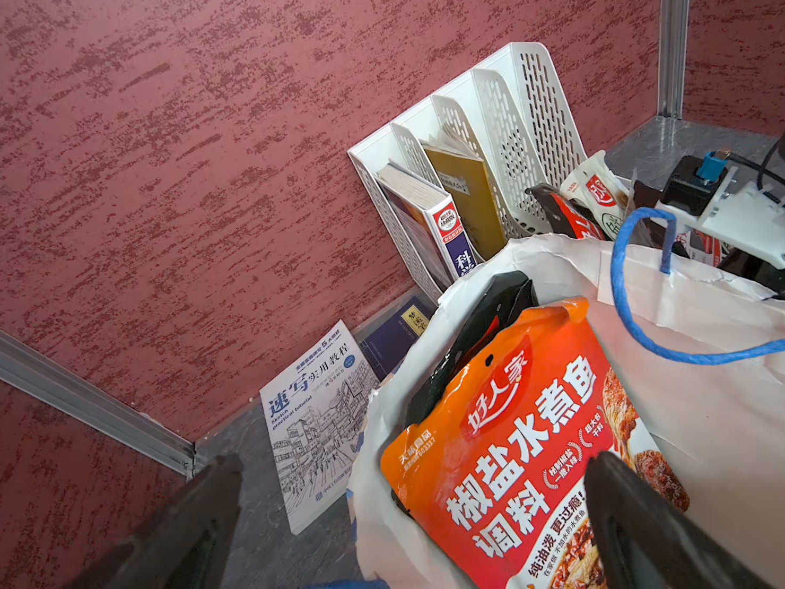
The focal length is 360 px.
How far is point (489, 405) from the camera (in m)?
0.262
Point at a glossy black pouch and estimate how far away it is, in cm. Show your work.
Pixel: (487, 316)
Opposite edges: (416, 391), (528, 278)
Apparent size = √((528 − 416)² + (391 − 278)²) = 159 px
Real size ≈ 12.4 cm
Distance from the camera = focal length × real size / apparent size = 360 × 12.4 / 159 = 28.1 cm
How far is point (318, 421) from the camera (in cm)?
55.6
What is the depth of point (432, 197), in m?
0.403
